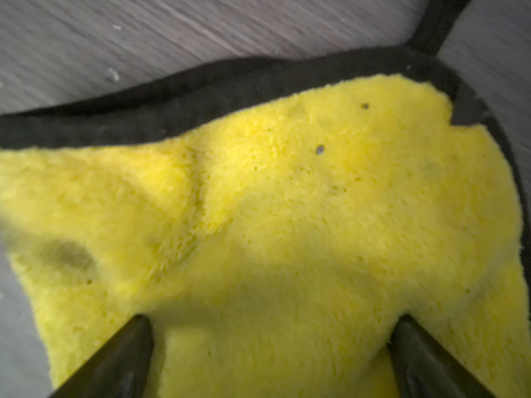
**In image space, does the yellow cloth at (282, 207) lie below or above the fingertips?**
The yellow cloth at (282, 207) appears above the fingertips in the 2D image.

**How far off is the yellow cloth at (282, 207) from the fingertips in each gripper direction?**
The yellow cloth at (282, 207) is 0.004 m to the left, 0.039 m up and 0.009 m forward.

